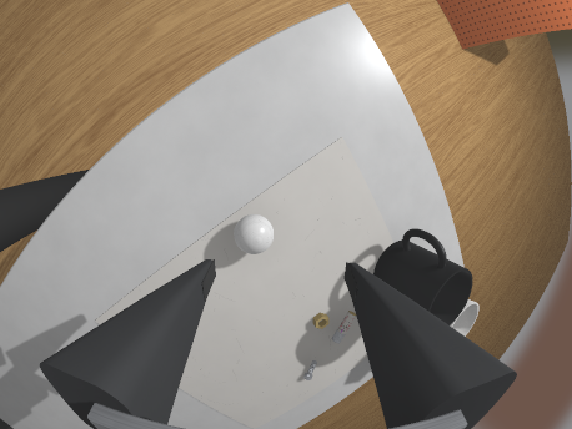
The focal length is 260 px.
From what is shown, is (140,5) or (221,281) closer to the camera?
(221,281)

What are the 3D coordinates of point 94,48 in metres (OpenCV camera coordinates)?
(-0.765, -0.664, 0.697)

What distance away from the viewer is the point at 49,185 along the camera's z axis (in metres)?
0.350

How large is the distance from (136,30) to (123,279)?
102.4 cm

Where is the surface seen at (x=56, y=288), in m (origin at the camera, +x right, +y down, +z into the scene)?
(-0.275, 0.091, 0.222)

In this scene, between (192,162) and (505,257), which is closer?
(192,162)

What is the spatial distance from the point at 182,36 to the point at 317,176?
37.10 inches

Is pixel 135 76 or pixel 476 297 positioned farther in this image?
pixel 476 297

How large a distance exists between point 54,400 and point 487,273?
2723 mm

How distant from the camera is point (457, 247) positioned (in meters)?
0.404

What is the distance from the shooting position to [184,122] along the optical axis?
233mm

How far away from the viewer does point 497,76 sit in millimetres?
1382

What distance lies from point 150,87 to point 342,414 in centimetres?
247.2

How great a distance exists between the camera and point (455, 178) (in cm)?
139.7

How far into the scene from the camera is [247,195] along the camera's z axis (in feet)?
0.886

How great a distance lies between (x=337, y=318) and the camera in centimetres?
34.7

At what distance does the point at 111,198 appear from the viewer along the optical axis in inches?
8.92
